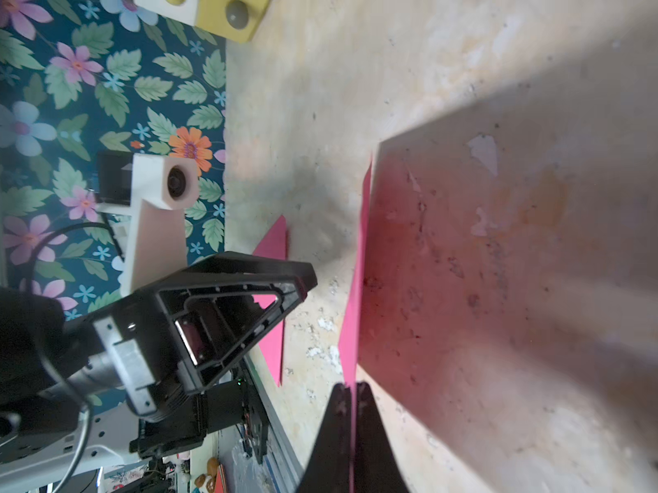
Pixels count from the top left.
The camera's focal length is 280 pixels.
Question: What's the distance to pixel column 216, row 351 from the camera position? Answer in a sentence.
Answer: The range from the camera to pixel column 216, row 351 is 6.4 in.

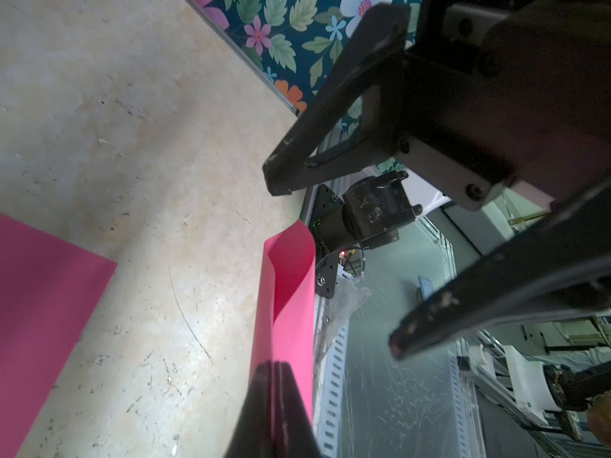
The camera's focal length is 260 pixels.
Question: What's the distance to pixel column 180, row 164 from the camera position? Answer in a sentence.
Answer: The range from the camera to pixel column 180, row 164 is 12.2 in.

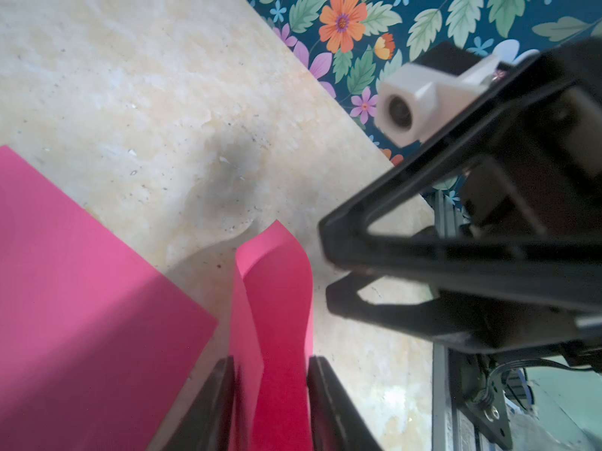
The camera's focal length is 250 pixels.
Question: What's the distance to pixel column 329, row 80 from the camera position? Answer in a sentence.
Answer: The range from the camera to pixel column 329, row 80 is 21.8 in.

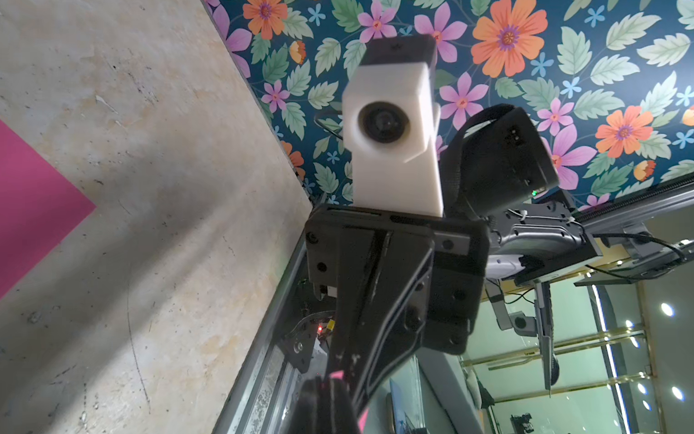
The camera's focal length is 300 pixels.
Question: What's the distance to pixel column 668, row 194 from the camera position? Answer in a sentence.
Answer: The range from the camera to pixel column 668, row 194 is 24.5 in.

